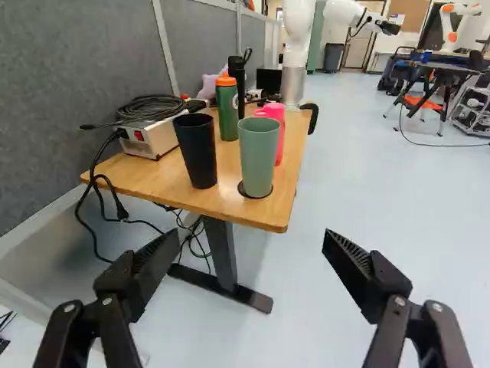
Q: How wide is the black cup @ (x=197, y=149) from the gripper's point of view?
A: I'd estimate 7.5 centimetres.
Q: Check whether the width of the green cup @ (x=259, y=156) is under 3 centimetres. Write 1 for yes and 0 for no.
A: 0
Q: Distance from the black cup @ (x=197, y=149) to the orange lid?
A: 31.6 centimetres
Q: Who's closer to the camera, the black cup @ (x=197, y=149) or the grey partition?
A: The black cup is the nearer one.
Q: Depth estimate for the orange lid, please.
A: Its depth is about 57.9 centimetres.
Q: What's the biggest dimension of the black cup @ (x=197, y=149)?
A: About 18.3 centimetres.
